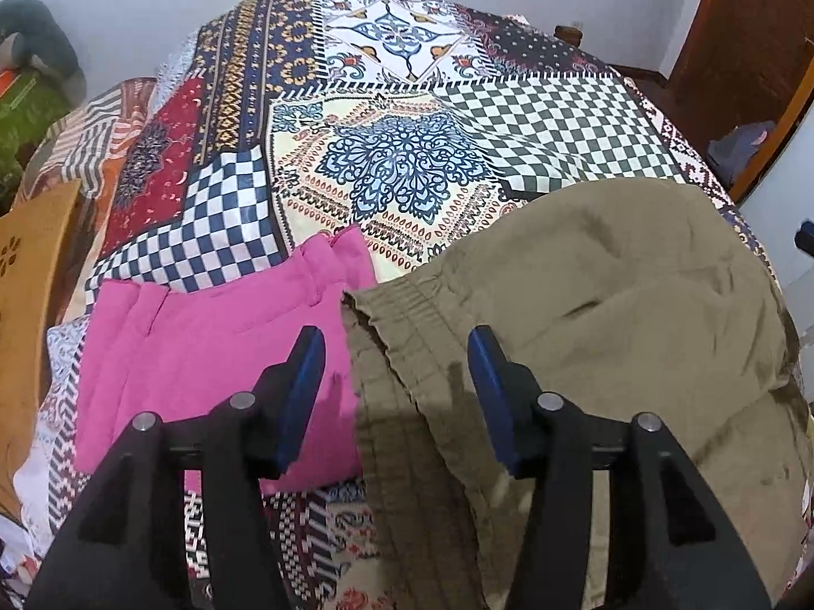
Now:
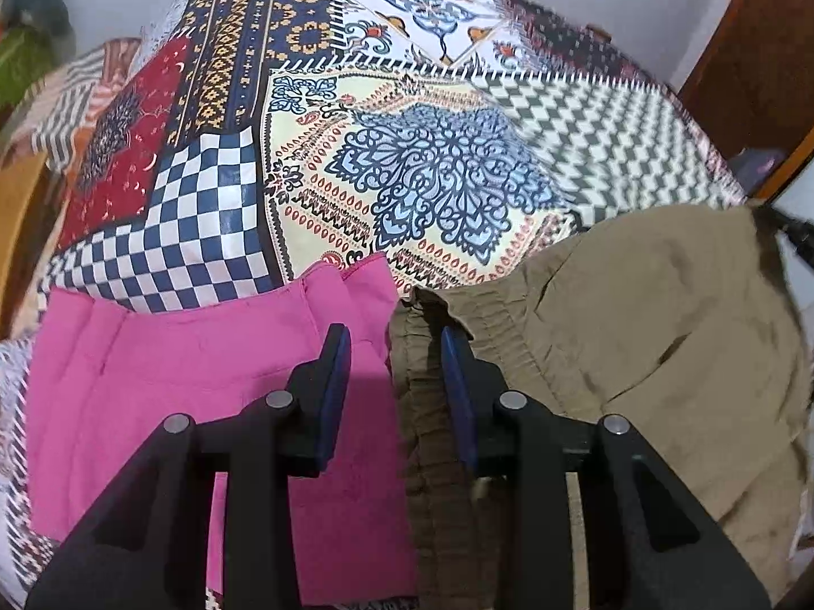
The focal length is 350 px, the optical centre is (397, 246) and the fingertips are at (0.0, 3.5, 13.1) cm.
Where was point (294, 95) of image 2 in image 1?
[290, 118]
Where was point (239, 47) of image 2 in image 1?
[244, 83]
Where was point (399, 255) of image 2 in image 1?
[370, 225]
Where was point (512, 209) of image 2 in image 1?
[451, 183]
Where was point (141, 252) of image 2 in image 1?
[179, 244]
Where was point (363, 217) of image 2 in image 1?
[343, 202]
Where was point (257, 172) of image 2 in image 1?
[266, 177]
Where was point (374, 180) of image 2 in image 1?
[351, 175]
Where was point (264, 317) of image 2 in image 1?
[274, 279]
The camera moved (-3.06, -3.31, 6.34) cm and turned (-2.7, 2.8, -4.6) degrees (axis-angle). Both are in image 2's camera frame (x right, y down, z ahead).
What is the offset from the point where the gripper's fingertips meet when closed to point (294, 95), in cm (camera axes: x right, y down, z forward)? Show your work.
Match in image 1: (290, 118)
Lens distortion: noticeable, but triangulation still works here
With the camera's turn undone = (290, 118) rotated by (2.7, -2.8, 4.6) degrees = (280, 88)
Disparity in x = 280 - 294 = -14 px
Pixels from centre = 280 - 397 = -117 px
Depth = (focal length · move right - pixels from centre · move ahead) / disparity = (350 · (-3.06) - (-117) · 6.34) / (-14) = (-1071 - (-741.78)) / (-14) = -329.22 / (-14) = 23.5 cm
Right of the camera ≈ -7.6 cm
Down from the camera ≈ -11.2 cm
From the fingertips = (right, down, depth) - fingertips = (-7.6, -11.2, 23.5) - (0.0, 3.5, 13.1) = (-7.6, -14.7, 10.4) cm
Between the fingers? no
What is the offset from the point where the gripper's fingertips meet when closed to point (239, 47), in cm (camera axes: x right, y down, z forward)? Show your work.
Match in image 1: (244, 83)
Lens distortion: too large to triangulate
Depth ≈ 23.8 cm
Right of the camera ≈ -13.4 cm
Down from the camera ≈ -16.8 cm
From the fingertips = (right, down, depth) - fingertips = (-13.4, -16.8, 23.8) - (0.0, 3.5, 13.1) = (-13.4, -20.3, 10.7) cm
Between the fingers? no
